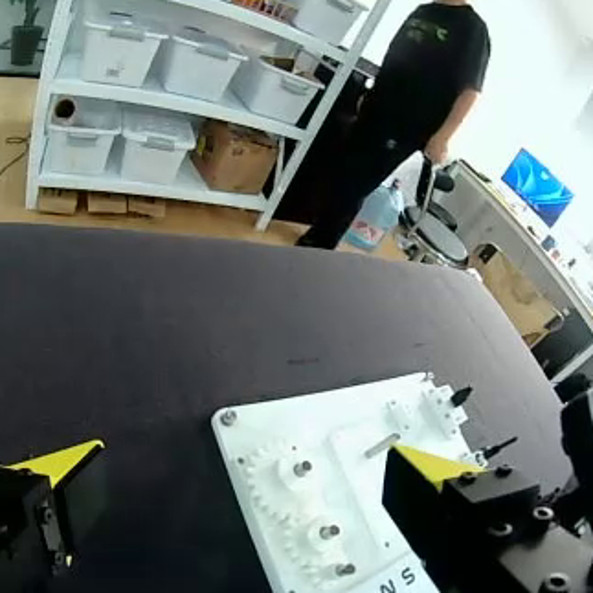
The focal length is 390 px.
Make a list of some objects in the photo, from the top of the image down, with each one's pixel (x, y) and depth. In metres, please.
1. clear plastic storage bin: [118, 48]; 0.995 m
2. clear plastic storage bin: [197, 63]; 1.149 m
3. white storage shelf: [68, 81]; 1.009 m
4. clear plastic storage bin: [267, 90]; 1.319 m
5. clear plastic storage bin: [156, 144]; 1.330 m
6. clear plastic storage bin: [83, 145]; 1.236 m
7. cardboard box: [234, 158]; 1.536 m
8. computer monitor: [527, 177]; 2.143 m
9. white storage shelf: [188, 184]; 1.569 m
10. cardboard box: [50, 201]; 1.324 m
11. cardboard box: [98, 202]; 1.443 m
12. cardboard box: [153, 208]; 1.541 m

